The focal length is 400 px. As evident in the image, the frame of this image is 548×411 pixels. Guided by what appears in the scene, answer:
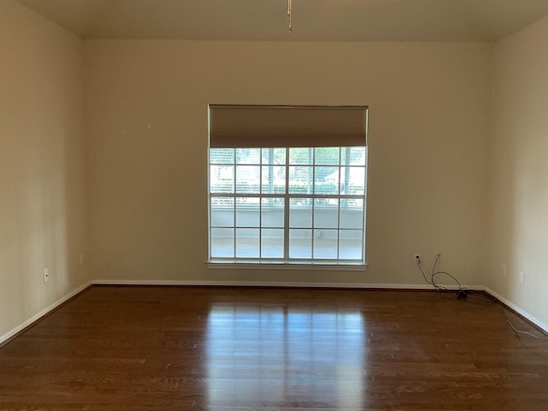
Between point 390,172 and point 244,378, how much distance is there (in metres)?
2.80

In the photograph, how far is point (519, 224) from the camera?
3822mm

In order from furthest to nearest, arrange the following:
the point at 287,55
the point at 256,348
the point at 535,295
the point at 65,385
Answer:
the point at 287,55 > the point at 535,295 > the point at 256,348 > the point at 65,385

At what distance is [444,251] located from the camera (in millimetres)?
4457

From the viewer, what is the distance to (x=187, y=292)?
14.4 ft

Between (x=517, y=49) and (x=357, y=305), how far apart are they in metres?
2.93

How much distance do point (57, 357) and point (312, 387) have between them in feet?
6.04

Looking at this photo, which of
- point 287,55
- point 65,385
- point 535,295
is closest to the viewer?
point 65,385

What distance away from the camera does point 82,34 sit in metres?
4.30

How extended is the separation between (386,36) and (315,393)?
3588 mm

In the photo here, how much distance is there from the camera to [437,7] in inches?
153

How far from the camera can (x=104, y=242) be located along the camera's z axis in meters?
4.59

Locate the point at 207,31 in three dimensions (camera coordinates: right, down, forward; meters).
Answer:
(-0.70, -1.84, 4.26)

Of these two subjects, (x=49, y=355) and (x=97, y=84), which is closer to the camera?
(x=49, y=355)

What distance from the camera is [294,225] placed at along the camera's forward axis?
463 cm

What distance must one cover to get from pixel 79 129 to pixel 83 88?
18.6 inches

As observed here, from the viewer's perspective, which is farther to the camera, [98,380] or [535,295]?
[535,295]

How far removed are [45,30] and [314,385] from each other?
3791 mm

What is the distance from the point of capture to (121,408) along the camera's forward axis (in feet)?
7.36

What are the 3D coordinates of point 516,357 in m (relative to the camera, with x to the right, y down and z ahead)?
(1.76, 1.11, 2.84)

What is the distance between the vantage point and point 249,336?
3221mm

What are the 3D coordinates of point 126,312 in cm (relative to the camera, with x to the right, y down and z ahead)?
(-141, 102, 380)

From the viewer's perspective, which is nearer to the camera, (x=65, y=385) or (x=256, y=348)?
(x=65, y=385)
